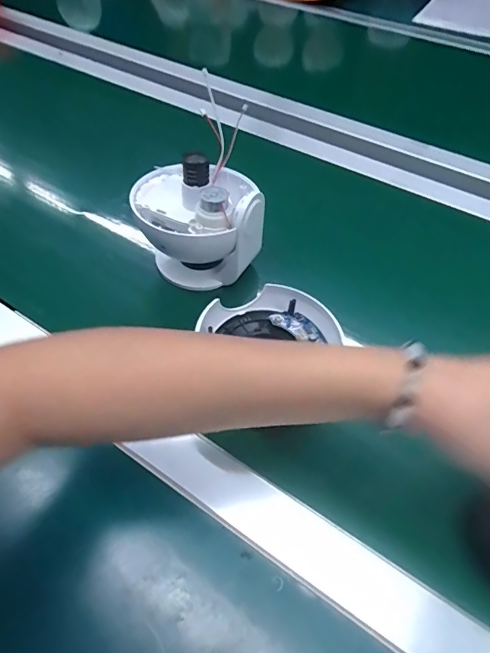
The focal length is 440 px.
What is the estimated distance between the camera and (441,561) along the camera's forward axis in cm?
34.2

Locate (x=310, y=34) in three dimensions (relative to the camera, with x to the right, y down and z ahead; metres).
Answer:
(0.182, -0.812, 1.220)

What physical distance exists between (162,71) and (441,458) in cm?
95.2

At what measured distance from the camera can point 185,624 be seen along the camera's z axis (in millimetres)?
262

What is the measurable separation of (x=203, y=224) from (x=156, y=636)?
295mm

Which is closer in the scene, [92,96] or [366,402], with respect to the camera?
[366,402]

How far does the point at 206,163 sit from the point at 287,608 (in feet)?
1.103

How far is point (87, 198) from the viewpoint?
134.4 centimetres

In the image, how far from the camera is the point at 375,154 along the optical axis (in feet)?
1.990

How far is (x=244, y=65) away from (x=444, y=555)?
1.340 m

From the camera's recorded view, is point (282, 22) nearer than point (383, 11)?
No

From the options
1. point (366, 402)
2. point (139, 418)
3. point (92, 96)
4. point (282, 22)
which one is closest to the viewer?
point (366, 402)

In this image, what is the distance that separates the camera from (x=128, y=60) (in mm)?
888

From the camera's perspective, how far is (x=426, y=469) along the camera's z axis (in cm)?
34.9

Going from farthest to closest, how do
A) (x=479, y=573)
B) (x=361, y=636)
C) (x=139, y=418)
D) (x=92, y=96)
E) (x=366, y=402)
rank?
(x=92, y=96) > (x=479, y=573) > (x=361, y=636) > (x=139, y=418) > (x=366, y=402)

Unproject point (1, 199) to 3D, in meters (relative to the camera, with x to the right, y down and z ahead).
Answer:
(-0.301, -0.157, 0.543)

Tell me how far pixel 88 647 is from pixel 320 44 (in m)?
1.433

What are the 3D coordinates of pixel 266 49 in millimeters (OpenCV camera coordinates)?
(59, -780, 1235)

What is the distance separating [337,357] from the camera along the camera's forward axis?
20.3 cm

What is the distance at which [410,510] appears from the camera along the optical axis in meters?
0.352

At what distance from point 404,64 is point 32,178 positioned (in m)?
1.004

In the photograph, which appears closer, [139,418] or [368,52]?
[139,418]

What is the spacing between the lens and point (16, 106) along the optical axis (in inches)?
33.20
